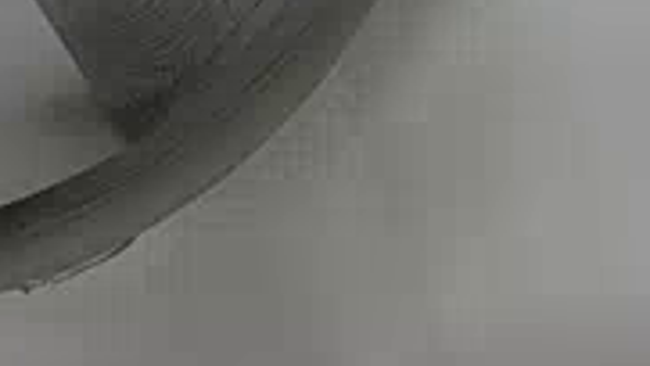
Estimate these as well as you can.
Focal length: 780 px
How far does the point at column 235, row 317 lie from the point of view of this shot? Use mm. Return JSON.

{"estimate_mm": 202}

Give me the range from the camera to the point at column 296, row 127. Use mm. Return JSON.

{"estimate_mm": 215}

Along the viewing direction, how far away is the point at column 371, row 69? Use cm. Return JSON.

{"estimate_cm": 22.1}

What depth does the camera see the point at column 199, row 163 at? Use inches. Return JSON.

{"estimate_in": 6.6}

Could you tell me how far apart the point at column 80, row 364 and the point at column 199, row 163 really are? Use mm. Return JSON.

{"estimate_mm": 67}

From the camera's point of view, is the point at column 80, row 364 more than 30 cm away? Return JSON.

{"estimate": false}

